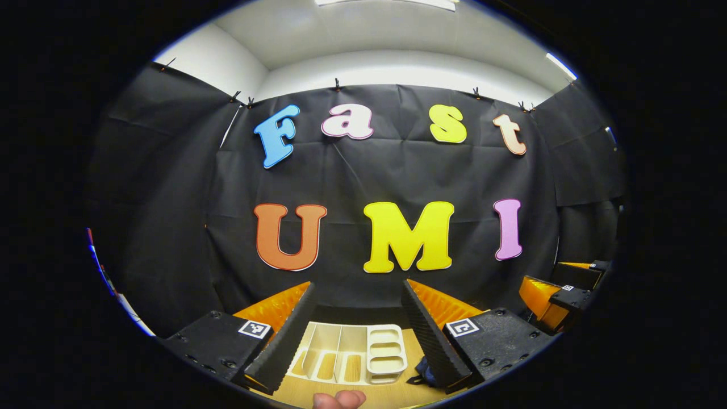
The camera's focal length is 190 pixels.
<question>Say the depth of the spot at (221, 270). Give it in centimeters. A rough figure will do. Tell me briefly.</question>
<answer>The distance between the lens and the spot at (221, 270) is 52 cm.</answer>
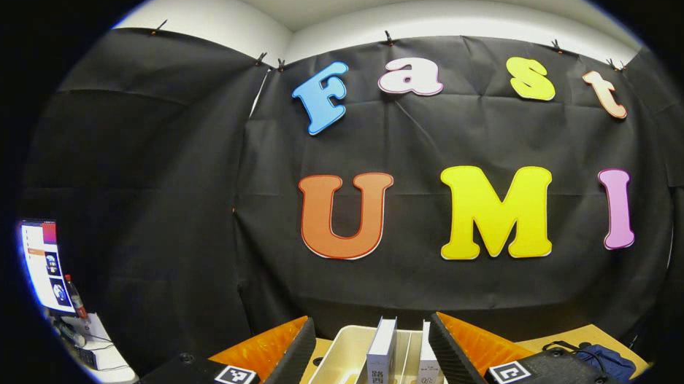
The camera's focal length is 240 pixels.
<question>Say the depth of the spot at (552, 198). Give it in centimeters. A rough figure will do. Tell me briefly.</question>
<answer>The distance between the lens and the spot at (552, 198) is 42 cm.</answer>
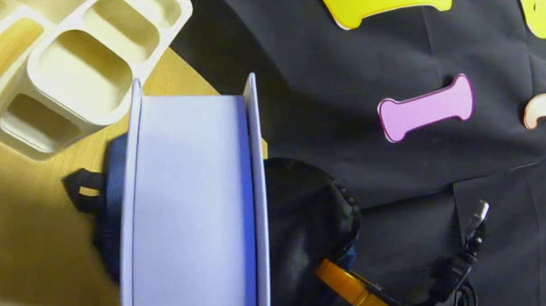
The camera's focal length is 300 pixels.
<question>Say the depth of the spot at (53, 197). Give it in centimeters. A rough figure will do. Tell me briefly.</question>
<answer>The distance between the lens and the spot at (53, 197) is 25 cm.</answer>
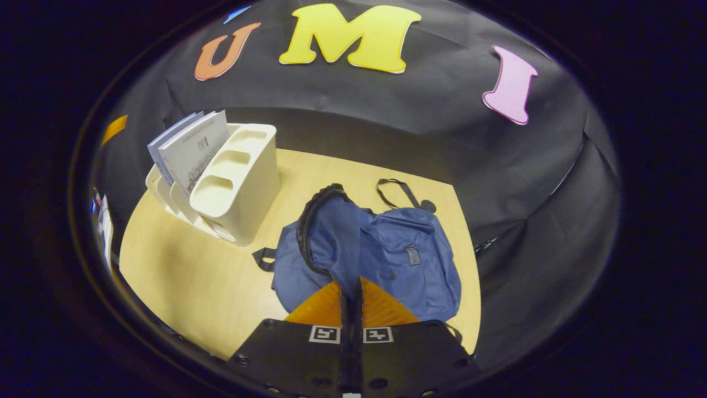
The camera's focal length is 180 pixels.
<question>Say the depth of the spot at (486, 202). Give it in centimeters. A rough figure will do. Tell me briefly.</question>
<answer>The distance between the lens and the spot at (486, 202) is 56 cm.</answer>
